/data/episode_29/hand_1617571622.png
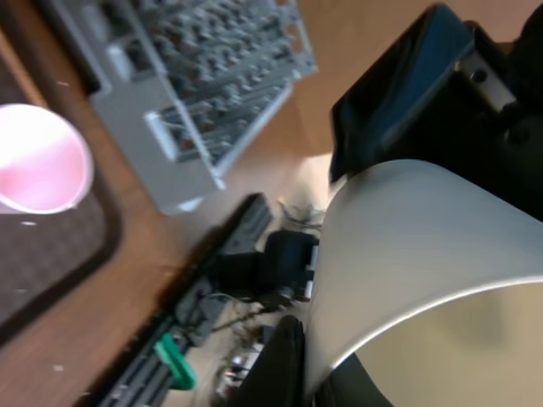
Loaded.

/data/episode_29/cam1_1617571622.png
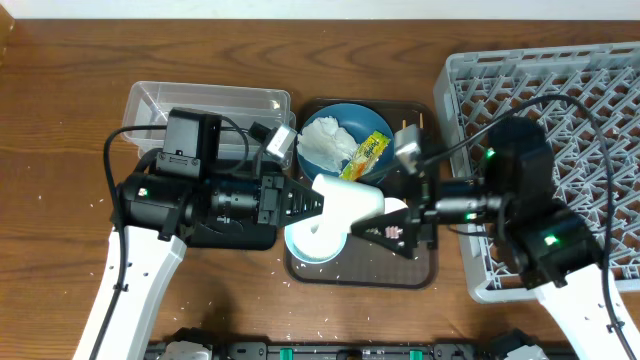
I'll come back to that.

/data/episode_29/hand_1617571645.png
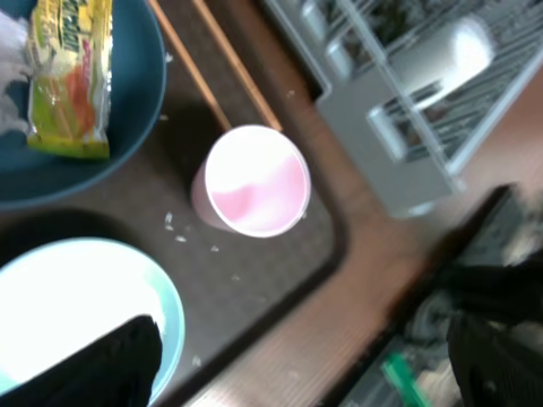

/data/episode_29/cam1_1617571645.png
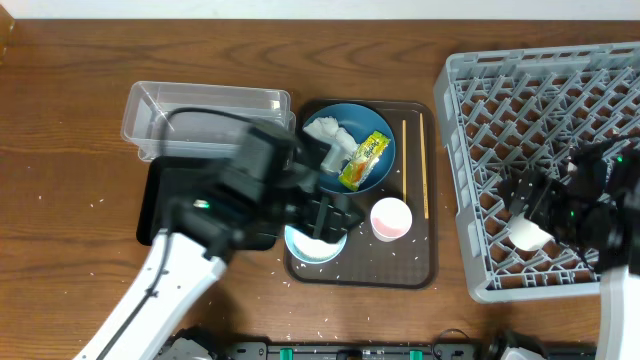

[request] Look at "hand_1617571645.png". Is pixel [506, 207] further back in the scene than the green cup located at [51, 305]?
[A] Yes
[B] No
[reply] [A] Yes
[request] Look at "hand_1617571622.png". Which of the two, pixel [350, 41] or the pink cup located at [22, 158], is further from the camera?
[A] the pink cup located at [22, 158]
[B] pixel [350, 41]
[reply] [B] pixel [350, 41]
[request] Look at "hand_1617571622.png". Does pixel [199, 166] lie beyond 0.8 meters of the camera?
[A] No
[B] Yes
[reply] [A] No
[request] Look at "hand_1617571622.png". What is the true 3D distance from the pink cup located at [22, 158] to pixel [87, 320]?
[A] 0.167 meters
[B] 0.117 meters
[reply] [A] 0.167 meters
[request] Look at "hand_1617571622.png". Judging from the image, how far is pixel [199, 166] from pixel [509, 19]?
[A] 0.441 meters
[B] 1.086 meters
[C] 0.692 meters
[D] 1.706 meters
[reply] [C] 0.692 meters
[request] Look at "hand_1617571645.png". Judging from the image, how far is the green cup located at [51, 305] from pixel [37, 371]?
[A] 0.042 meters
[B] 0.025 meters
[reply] [A] 0.042 meters
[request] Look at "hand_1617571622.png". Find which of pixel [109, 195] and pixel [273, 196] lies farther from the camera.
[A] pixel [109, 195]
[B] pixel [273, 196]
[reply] [B] pixel [273, 196]
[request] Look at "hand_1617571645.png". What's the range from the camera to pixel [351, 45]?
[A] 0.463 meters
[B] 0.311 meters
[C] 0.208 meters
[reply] [B] 0.311 meters
